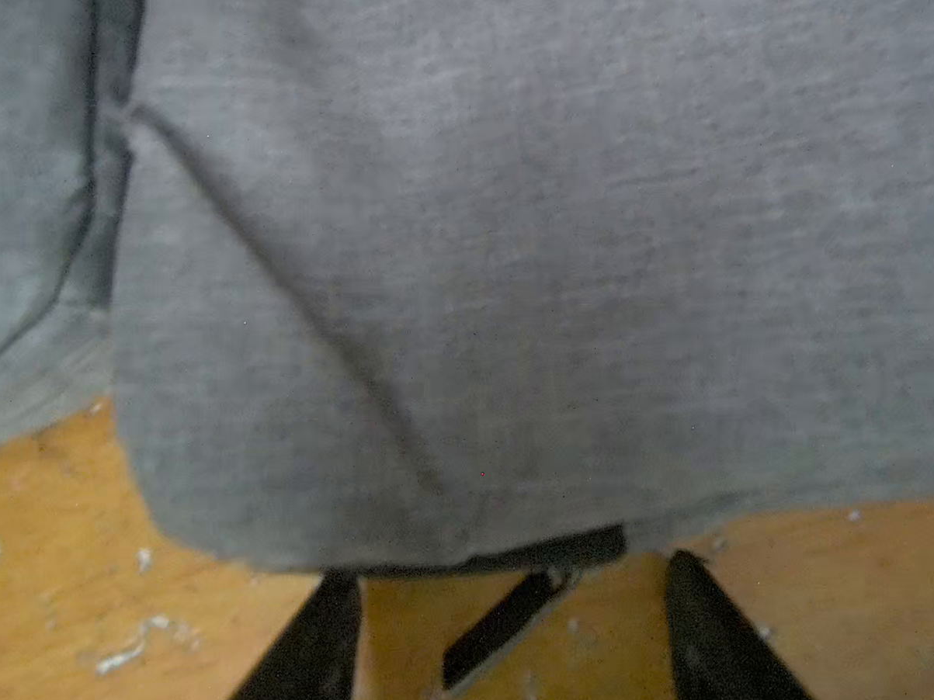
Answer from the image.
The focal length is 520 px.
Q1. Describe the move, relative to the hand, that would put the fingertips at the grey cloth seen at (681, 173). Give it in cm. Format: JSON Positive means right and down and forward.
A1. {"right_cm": 3.0, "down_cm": -6.6, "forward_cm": 2.0}

